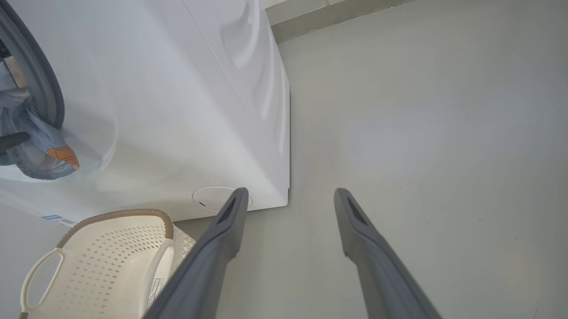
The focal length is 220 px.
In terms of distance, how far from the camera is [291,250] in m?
0.381

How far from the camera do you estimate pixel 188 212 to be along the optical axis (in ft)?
1.449

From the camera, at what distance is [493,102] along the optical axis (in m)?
0.410

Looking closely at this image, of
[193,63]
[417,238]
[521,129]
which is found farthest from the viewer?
[521,129]

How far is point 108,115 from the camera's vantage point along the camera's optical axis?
0.775 feet

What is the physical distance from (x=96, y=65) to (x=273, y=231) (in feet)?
1.153

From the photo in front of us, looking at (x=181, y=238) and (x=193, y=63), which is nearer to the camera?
(x=193, y=63)

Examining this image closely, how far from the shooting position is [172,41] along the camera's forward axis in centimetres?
17.6

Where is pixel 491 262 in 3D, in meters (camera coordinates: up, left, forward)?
(-0.142, -0.278, 0.278)

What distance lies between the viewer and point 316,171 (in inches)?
18.00

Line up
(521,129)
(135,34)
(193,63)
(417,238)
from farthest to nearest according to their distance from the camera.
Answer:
(521,129)
(417,238)
(193,63)
(135,34)

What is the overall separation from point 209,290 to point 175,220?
486mm

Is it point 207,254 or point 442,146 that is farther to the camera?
point 442,146

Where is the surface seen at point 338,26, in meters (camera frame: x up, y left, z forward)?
(0.475, -0.195, 0.775)

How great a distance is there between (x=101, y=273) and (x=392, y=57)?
2.821ft

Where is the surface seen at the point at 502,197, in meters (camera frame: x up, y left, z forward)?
(-0.061, -0.330, 0.316)

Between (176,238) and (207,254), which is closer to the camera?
(207,254)

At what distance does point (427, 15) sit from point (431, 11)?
3.0 cm

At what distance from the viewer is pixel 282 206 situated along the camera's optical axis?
0.436m

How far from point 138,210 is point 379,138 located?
0.473 meters

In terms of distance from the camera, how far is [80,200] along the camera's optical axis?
394 mm

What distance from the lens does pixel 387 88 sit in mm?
525

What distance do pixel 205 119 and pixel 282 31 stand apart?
0.724 metres
